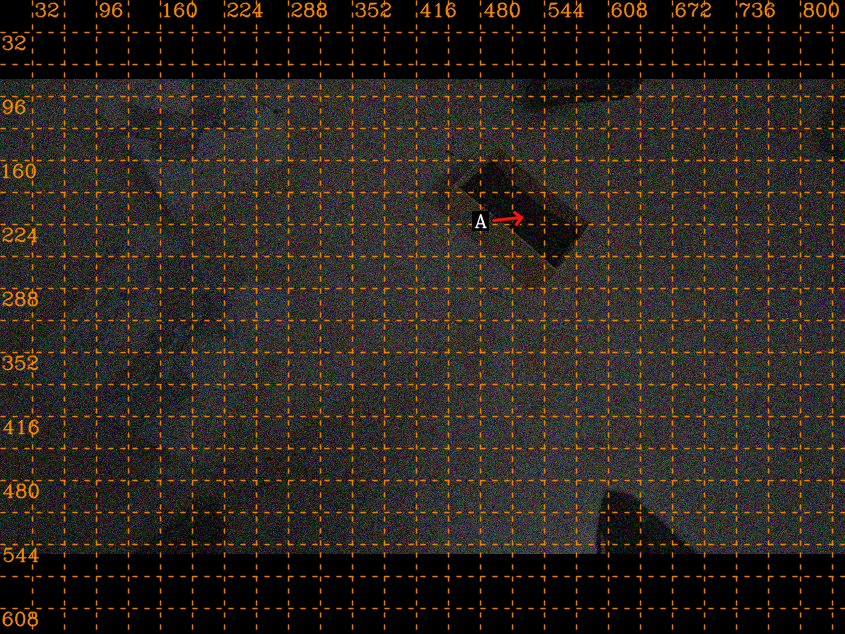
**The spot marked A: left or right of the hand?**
right

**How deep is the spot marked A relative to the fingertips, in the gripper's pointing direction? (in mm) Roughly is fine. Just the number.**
182

